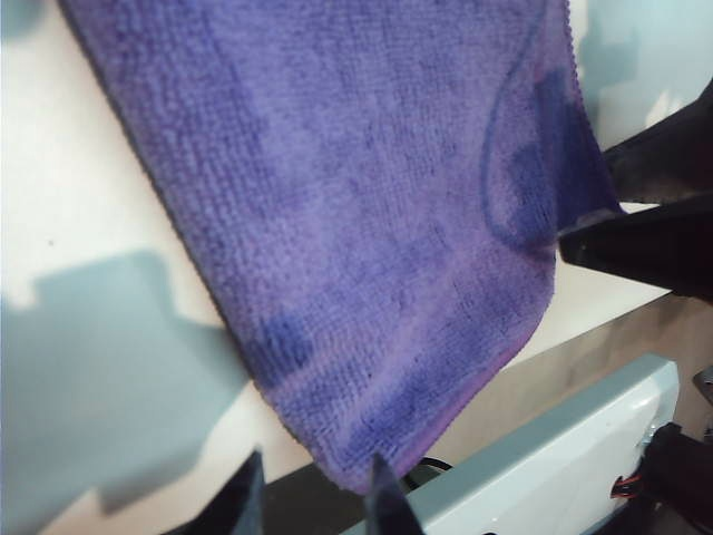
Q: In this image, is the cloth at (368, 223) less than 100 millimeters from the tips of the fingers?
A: Yes
